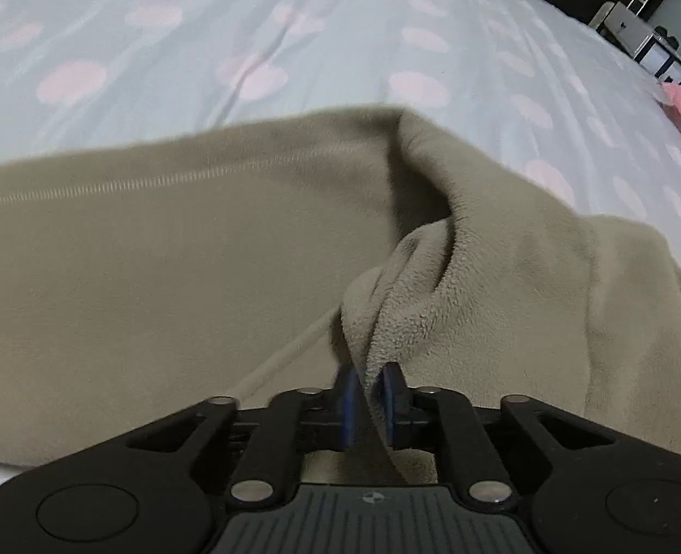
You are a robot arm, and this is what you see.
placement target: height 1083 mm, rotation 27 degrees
Is distance camera to the beige fleece garment at [125, 282] smaller than 100 millimetres? (Y/N) N
Ranking the bed at [262, 38] and the point at [149, 214] by distance from the camera, which comes out farther? the bed at [262, 38]
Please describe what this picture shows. A black two-jawed gripper is positioned over a folded, tan fleece-like fabric item lying on a pale sheet with pink dots.
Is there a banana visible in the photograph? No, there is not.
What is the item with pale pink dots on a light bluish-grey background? It is a polka-dot sheet or cover spread beneath the other fabric.
What distance separates the point at [529, 21] from the camera? A rough figure will do. Write numbers in words. seven hundred twenty-three millimetres
Next, the distance between the point at [329, 415] and the beige fleece garment at [125, 282]. A rough figure will do. Write numbers in words. one hundred fifty-three millimetres
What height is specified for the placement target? The specified height is 1083 mm.
